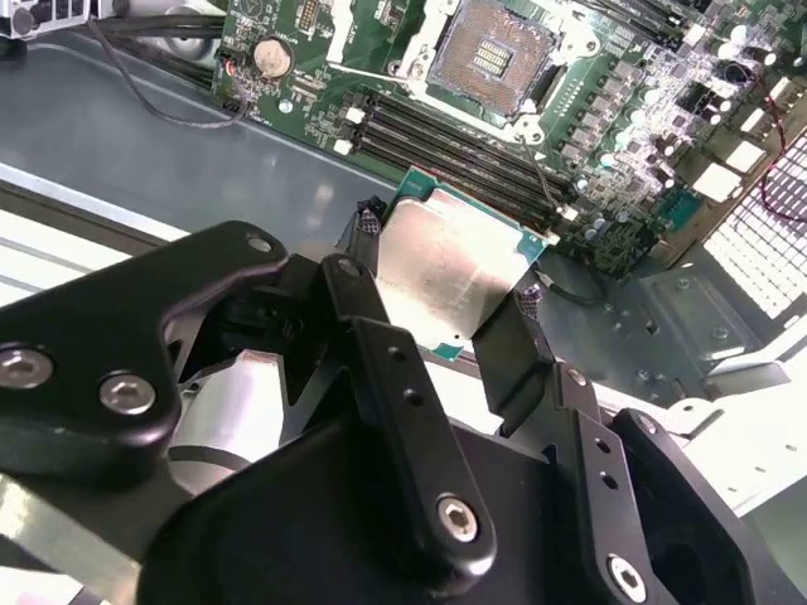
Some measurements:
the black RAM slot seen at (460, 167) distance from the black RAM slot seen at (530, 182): 4.6cm
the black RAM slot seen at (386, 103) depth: 29.3cm
